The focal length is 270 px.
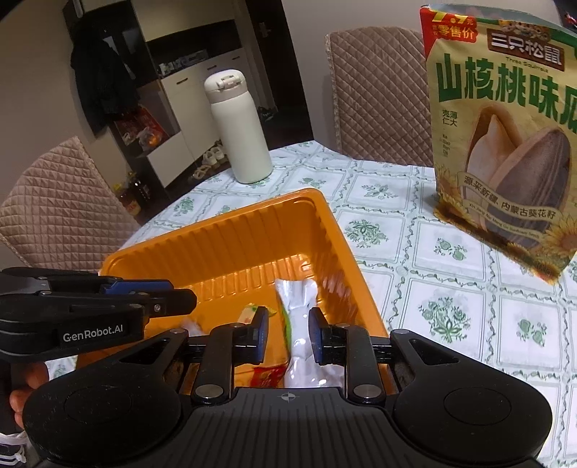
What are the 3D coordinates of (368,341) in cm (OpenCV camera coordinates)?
(2.6, 3.0, 8.3)

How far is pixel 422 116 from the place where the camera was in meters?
0.755

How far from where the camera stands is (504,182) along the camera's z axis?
186 mm

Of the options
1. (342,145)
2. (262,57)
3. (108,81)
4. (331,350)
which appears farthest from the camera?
(262,57)

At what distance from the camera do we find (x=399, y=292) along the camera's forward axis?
24.1 cm

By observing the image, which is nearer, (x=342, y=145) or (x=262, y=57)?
(x=342, y=145)

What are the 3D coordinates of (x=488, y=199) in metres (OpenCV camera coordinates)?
(0.202, -0.050, 0.214)

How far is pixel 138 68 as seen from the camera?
1.520m

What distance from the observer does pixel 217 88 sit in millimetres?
317

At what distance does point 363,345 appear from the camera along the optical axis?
0.080 metres

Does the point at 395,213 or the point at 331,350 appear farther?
the point at 395,213

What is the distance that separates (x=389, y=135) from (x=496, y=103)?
0.798 metres

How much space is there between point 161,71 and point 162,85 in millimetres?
224

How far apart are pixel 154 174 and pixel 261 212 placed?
192.9 cm

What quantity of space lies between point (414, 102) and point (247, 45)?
7.931 ft

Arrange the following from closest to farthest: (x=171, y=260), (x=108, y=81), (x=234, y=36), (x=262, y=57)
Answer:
(x=171, y=260)
(x=108, y=81)
(x=234, y=36)
(x=262, y=57)

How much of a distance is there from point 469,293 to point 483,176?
0.115 meters

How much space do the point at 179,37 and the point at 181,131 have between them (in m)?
0.899

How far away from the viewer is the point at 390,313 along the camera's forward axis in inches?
9.00

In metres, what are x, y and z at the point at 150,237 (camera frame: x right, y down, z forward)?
(-0.224, -0.019, 0.398)

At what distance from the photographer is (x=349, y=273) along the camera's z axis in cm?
19.4

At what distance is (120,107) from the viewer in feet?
5.142
